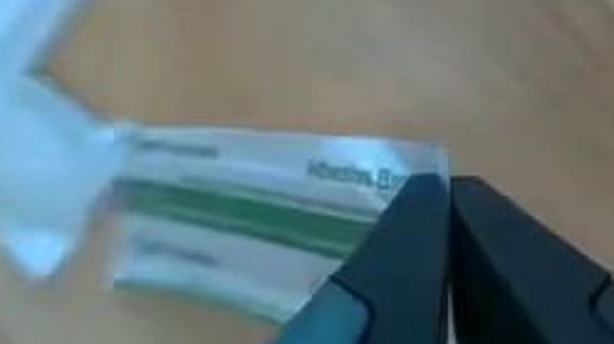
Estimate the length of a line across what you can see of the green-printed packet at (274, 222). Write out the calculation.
True size: about 3.6 cm
Endpoints: (269, 315), (280, 132)
Size in pixels = sqrt((280 - 269)^2 + (315 - 132)^2) = 183 px
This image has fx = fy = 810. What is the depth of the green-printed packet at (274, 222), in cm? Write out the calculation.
Depth = focal length * true size / size in pixels = 810 * 3.6 / 183 = 15.9 cm
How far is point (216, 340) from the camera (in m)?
0.16
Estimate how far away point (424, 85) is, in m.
0.15
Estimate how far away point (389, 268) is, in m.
0.08
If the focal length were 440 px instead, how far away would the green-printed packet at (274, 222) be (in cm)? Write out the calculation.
Depth = focal length * true size / size in pixels = 440 * 3.6 / 183 = 8.7 cm
